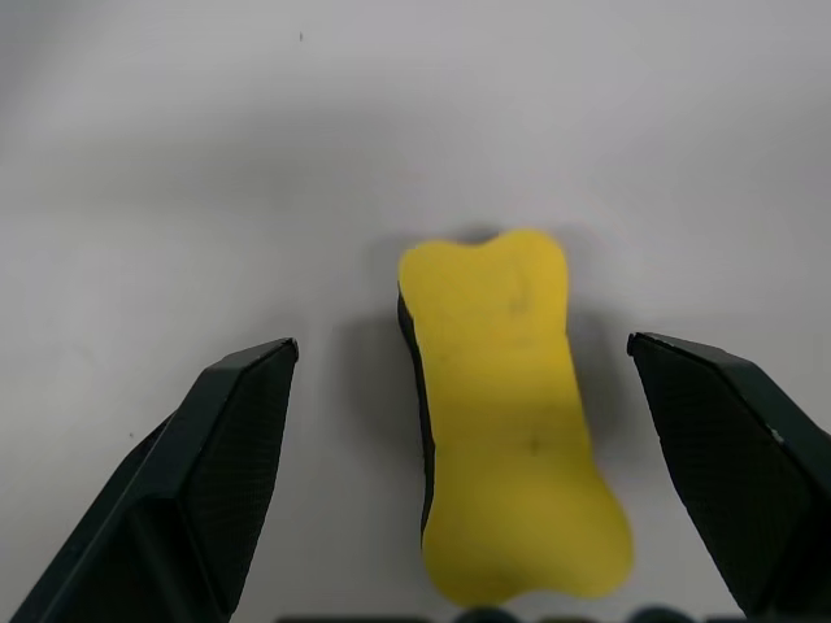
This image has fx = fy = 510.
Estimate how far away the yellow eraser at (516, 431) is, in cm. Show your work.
True size ≈ 6.4 cm
Opposite edges: (498, 237), (531, 590)
Size in the image = √((531 − 498)² + (590 − 237)²) = 355 px
Depth = focal length × true size ÷ size in the image = 510 × 6.4 ÷ 355 = 9.2 cm
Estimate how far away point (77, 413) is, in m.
0.11
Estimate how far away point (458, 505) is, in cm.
8.7
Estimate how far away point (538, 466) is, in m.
0.09
